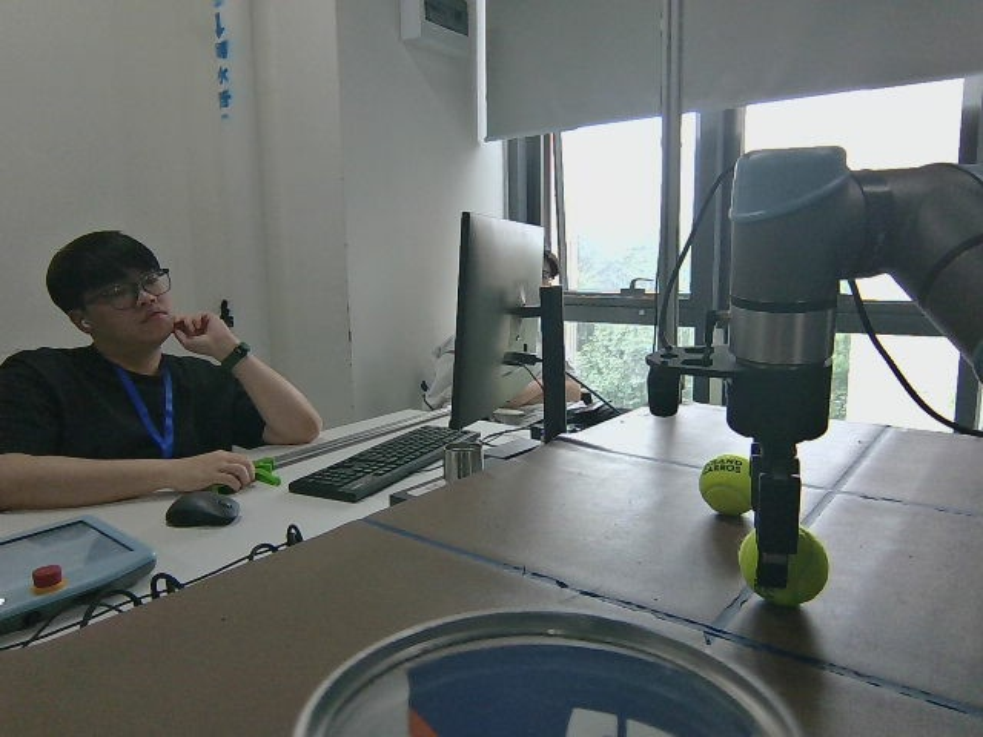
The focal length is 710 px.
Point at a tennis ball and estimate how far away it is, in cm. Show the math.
Location: (725, 476)
Endpoints: (724, 455), (724, 513)
Size in the image = 513 - 455 = 58 px
Physical size ≈ 6.2 cm
Depth = focal length · physical size / size in the image = 710 · 6.2 / 58 = 75.9 cm
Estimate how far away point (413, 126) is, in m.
2.516
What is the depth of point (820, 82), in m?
2.215
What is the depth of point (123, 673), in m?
0.495
